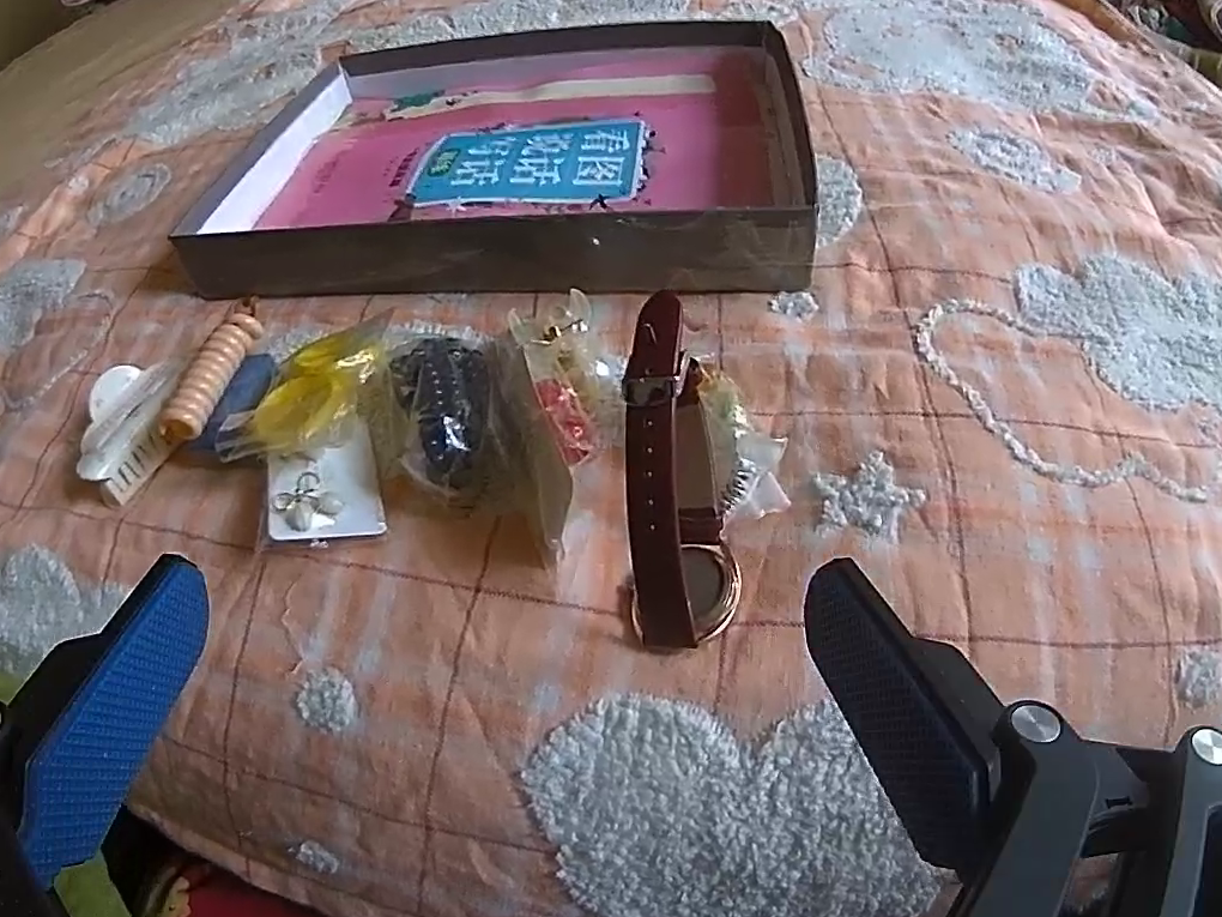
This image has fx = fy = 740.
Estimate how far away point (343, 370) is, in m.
0.275
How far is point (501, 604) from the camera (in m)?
0.220
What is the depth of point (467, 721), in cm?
19.9
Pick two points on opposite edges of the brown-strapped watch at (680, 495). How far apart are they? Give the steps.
Physical span ≈ 10.1 cm
Edge pixels: (670, 291), (689, 648)
Span in the image = √((689 − 670)² + (648 − 291)²) = 358 px
